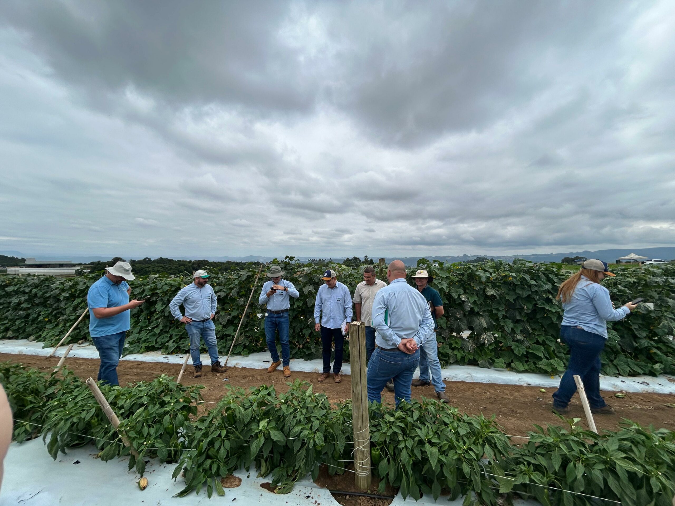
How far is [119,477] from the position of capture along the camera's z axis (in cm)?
233

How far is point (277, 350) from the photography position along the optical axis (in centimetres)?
578

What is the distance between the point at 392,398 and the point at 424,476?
2.19 metres

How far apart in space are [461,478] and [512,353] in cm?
380

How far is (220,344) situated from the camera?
616 centimetres

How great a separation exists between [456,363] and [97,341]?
570cm

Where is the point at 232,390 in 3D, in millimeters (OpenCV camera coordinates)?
(-1005, 1317, 2666)

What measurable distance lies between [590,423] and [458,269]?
3.26m

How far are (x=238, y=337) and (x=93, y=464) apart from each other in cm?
376

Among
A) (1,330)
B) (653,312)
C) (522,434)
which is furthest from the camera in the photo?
(1,330)

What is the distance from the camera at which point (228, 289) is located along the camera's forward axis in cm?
635

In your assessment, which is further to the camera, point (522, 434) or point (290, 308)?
point (290, 308)

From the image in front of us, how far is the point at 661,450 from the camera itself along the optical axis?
6.04 feet

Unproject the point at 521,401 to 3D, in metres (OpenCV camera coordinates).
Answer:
(2.73, 2.19, 4.12)

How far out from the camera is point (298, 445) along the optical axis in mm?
2215

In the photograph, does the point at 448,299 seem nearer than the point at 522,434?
No

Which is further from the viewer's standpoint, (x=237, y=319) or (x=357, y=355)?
(x=237, y=319)

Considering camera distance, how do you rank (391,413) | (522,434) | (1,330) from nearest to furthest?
(391,413)
(522,434)
(1,330)

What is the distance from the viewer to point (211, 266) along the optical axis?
6742 mm

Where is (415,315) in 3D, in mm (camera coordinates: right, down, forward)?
(822, 658, 2941)

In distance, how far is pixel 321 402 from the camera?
2.54m

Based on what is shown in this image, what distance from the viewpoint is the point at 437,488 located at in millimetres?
1999

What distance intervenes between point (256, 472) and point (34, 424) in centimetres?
228
